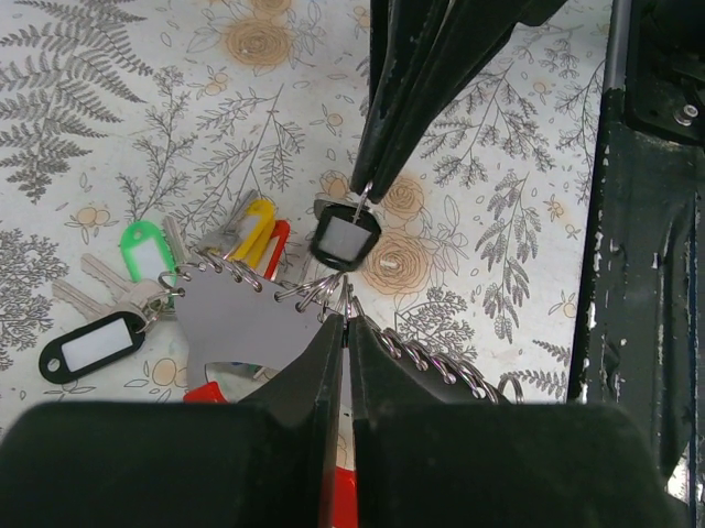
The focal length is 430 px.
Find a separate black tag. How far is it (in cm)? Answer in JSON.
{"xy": [343, 241], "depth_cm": 14.2}
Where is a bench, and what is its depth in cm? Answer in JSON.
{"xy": [111, 110], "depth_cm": 24.6}
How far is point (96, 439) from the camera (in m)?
0.03
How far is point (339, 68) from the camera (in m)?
0.28
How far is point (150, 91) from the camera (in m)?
0.25
